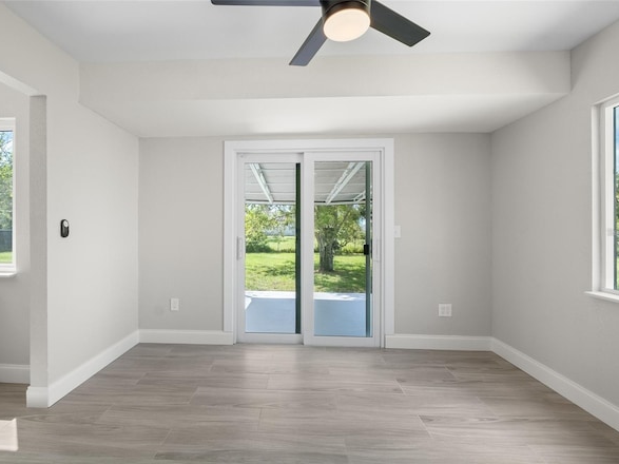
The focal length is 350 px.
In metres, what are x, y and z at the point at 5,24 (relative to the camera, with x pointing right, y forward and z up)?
(-1.79, 2.07, 1.22)

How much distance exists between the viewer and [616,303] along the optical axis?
2.14 metres

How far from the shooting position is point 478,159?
3.55m

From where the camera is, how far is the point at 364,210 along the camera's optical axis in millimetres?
3702

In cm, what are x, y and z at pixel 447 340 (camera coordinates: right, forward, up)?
(139, 355, -109)

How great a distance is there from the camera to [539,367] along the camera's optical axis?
284 centimetres

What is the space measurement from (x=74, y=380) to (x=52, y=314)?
59 centimetres

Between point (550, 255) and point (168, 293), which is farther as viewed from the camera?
point (168, 293)

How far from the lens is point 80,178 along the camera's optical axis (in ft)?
9.07

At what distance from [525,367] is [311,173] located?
2.62 metres

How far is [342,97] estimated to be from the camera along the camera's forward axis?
2618mm

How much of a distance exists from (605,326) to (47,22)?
4.00 meters

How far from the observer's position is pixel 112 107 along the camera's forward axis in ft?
9.12

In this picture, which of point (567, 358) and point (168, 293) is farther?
point (168, 293)

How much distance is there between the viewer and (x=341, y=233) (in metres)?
3.72

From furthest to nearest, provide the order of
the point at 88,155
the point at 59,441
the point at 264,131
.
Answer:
the point at 264,131 > the point at 88,155 > the point at 59,441

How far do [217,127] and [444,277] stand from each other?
105 inches

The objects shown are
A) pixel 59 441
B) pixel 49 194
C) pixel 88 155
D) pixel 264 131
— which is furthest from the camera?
pixel 264 131

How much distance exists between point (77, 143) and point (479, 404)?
353cm

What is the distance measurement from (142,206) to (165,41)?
5.99 feet

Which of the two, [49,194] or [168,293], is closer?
[49,194]

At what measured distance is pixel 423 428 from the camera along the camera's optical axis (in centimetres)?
216

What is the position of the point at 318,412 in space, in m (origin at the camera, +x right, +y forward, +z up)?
(0.06, 2.32, -1.19)
